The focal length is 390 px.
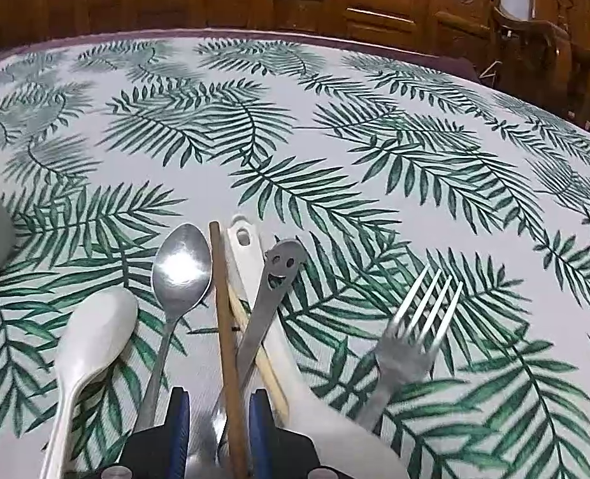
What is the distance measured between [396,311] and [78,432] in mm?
151

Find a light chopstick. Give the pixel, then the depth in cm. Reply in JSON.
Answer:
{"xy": [260, 348], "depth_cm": 15.5}

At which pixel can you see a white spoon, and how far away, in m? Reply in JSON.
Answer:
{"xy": [94, 335], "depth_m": 0.142}

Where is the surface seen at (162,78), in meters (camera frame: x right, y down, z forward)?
(-0.142, -0.192, 0.409)

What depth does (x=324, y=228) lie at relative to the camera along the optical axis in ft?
0.732

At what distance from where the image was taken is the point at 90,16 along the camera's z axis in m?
1.172

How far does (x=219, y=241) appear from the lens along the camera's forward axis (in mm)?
197

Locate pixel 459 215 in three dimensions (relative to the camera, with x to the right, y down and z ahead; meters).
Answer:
(0.111, -0.019, 0.249)

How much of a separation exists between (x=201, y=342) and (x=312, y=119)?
234mm

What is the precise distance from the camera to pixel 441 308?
7.38 inches

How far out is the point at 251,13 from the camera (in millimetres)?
1086

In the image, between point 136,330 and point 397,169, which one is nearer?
point 136,330

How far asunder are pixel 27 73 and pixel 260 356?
625 mm

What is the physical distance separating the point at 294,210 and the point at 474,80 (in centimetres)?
90.7

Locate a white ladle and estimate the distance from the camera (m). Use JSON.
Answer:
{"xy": [323, 418], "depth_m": 0.133}

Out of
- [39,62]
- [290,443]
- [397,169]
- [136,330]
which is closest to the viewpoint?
[290,443]

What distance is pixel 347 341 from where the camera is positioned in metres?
0.168

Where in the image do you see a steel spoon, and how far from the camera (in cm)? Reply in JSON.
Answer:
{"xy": [181, 271], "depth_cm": 17.4}

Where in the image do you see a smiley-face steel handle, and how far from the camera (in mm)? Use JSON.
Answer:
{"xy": [279, 271], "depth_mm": 184}

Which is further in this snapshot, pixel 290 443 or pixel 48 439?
pixel 48 439

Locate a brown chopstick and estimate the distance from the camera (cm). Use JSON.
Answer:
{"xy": [225, 335], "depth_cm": 15.9}

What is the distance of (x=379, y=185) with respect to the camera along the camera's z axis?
0.856 ft

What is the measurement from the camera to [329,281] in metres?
0.194
